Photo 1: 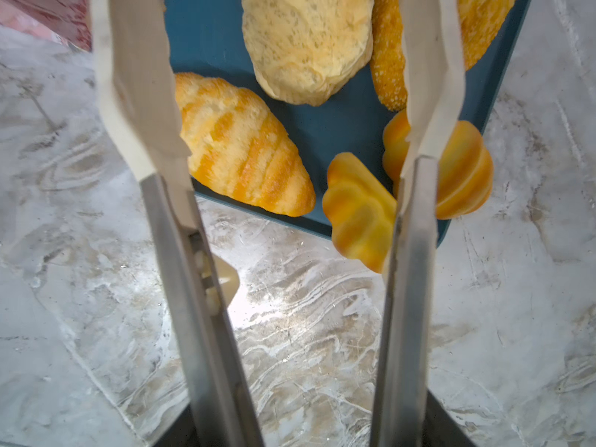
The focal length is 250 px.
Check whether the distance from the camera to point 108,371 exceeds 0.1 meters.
Yep
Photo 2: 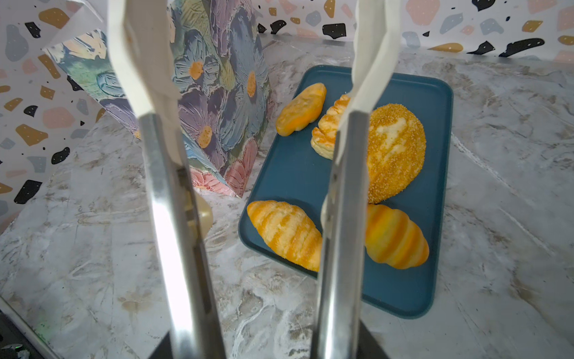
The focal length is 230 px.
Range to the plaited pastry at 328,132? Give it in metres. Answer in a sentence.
The camera sees the plaited pastry at 328,132 at a depth of 0.369 meters.
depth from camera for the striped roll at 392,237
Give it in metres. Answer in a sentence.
The depth at the striped roll at 392,237 is 0.288 meters.
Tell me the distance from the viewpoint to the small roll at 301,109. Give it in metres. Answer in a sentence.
As far as I can tell, the small roll at 301,109 is 0.396 meters from the camera.
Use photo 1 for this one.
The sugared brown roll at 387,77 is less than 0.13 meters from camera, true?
Nope
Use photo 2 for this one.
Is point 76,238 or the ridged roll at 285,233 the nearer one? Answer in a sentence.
Weighing point 76,238 against the ridged roll at 285,233 for camera distance, the nearer is the ridged roll at 285,233.
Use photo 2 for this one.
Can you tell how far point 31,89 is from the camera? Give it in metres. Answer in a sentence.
Looking through the camera, point 31,89 is about 0.454 meters away.
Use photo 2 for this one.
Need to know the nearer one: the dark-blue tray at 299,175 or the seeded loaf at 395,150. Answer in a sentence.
Between the dark-blue tray at 299,175 and the seeded loaf at 395,150, the one that comes first in depth is the seeded loaf.
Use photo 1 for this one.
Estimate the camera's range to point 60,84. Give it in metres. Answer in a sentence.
Point 60,84 is at a depth of 0.195 meters.
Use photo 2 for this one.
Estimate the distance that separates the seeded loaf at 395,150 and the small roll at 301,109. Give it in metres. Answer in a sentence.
A straight line from the seeded loaf at 395,150 to the small roll at 301,109 would be 0.162 meters long.
